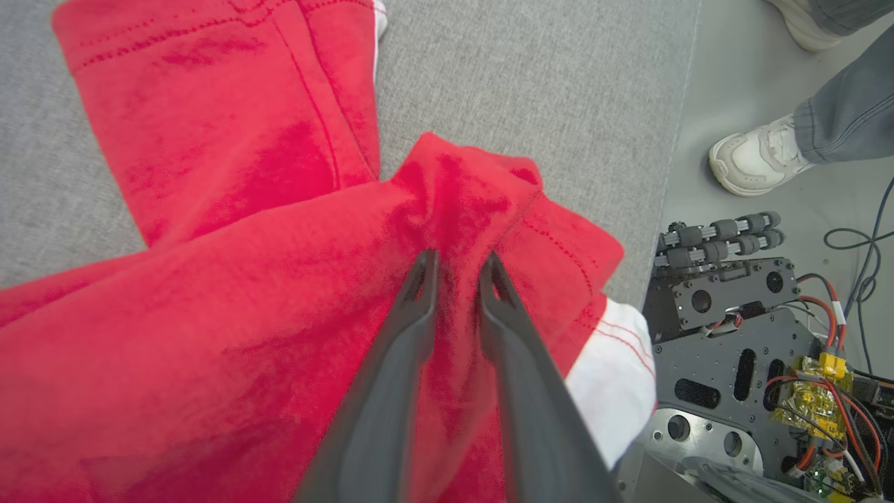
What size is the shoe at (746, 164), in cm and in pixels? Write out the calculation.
Actual span: about 13.5 cm
Endpoints: (717, 178), (796, 142)
Apparent span = sqrt((796 - 717)^2 + (178 - 142)^2) = 87 px
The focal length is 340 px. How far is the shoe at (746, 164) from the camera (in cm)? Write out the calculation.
Depth = focal length * actual span / apparent span = 340 * 13.5 / 87 = 52.8 cm
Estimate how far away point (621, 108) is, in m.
0.161
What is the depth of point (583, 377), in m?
0.121
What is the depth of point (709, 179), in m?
0.550
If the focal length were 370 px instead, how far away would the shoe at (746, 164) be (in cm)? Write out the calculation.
Depth = focal length * actual span / apparent span = 370 * 13.5 / 87 = 57.4 cm
